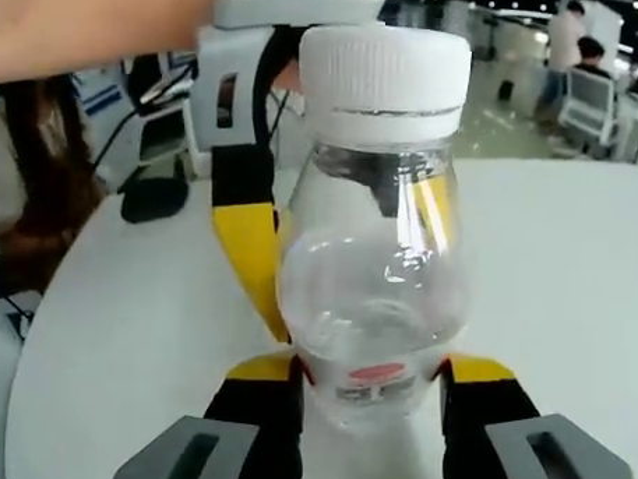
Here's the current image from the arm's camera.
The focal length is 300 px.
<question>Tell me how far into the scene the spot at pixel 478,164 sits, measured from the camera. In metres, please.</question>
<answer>roughly 0.372 metres</answer>
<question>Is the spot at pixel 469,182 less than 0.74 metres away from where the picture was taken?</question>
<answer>yes</answer>
